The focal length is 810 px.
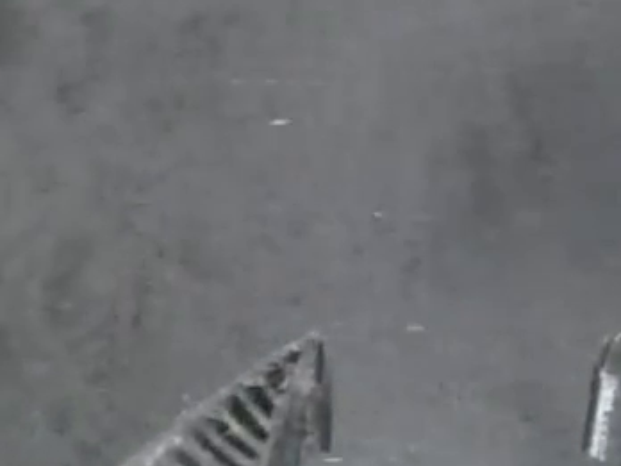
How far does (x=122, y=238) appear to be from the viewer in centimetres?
16.7

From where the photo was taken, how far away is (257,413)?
10.9cm

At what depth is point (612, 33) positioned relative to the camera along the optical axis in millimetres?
146

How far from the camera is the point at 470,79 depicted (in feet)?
0.50

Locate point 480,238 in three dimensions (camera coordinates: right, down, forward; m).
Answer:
(0.033, 0.001, 0.153)

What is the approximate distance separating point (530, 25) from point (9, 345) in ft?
0.40

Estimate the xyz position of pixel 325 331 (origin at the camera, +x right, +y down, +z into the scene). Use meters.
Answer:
(0.003, 0.020, 0.161)

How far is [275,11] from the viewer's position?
158 millimetres

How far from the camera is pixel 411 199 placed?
0.509 ft

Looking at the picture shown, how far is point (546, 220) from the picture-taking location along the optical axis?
150 mm

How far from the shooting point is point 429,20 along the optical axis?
15.2cm

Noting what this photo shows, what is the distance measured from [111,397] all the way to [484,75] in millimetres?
99

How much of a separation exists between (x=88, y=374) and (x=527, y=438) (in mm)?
90

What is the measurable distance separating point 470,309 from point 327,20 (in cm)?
6.2

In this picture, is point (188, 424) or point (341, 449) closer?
point (188, 424)

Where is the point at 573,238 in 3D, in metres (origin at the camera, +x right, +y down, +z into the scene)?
(0.050, 0.001, 0.150)

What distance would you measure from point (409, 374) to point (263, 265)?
0.04 m

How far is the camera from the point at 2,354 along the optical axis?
17.5 centimetres

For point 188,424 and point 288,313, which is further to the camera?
point 288,313

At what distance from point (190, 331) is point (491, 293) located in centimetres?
6.1
